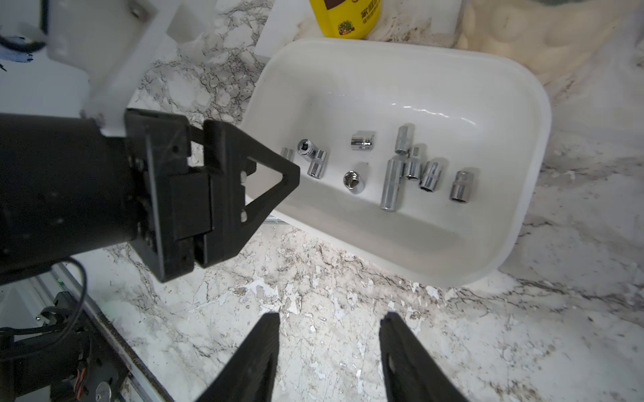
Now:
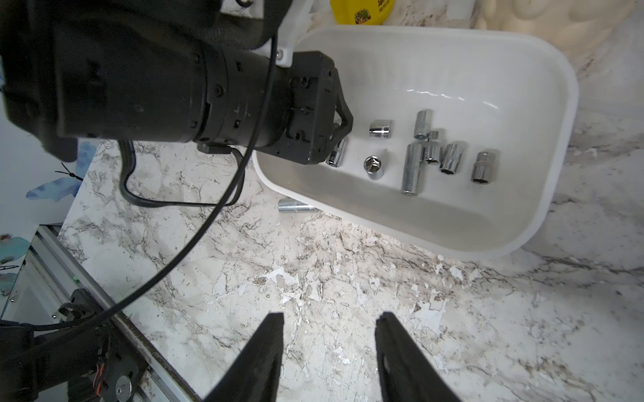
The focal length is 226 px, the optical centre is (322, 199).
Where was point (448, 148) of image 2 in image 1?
[428, 165]
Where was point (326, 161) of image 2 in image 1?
[308, 172]
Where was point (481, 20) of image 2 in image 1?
[463, 37]
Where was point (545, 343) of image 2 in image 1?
[516, 366]
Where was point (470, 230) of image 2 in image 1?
[447, 249]
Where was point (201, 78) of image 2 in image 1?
moved
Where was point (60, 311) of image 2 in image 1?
[43, 314]
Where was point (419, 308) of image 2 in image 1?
hidden
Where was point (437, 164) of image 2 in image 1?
[416, 180]
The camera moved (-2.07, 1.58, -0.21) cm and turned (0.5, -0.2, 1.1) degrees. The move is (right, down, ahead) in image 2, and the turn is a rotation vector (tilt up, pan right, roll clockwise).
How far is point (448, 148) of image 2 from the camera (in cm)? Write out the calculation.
In image 1: (428, 165)
Lens distortion: small
Corrected for the turn = (428, 165) rotated by (-0.5, 0.2, -1.1) degrees = (428, 165)
Shift in x = 428 − 448 = -20 px
Pixels from centre = 428 − 322 = 106 px
Depth = (focal length × move right − pixels from centre × move ahead) / shift = (226 × (-2.07) − 106 × (-0.21)) / (-20) = (-467.82 − (-22.26)) / (-20) = -445.56 / (-20) = 22.3 cm
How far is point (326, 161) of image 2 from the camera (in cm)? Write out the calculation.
In image 1: (308, 172)
Lens distortion: small
Corrected for the turn = (308, 172) rotated by (-0.5, 0.2, -1.1) degrees = (308, 174)
Shift in x = 308 − 326 = -18 px
Pixels from centre = 308 − 322 = -14 px
Depth = (focal length × move right − pixels from centre × move ahead) / shift = (226 × (-2.07) − (-14) × (-0.21)) / (-18) = (-467.82 − 2.94) / (-18) = -470.76 / (-18) = 26.2 cm
